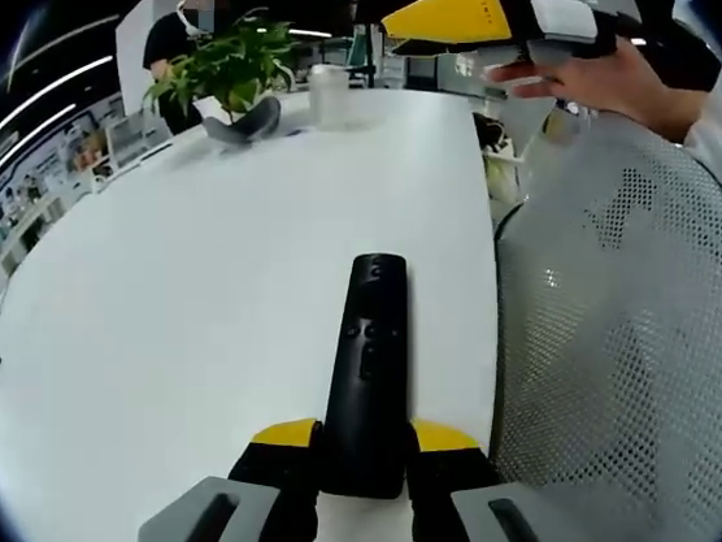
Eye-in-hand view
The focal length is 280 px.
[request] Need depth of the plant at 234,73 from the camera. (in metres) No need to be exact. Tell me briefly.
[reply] I'd say 0.42 m.
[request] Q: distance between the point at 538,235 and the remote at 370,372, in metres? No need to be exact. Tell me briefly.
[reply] Estimated: 0.15 m.
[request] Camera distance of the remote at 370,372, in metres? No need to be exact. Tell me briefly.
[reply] I'd estimate 0.12 m.
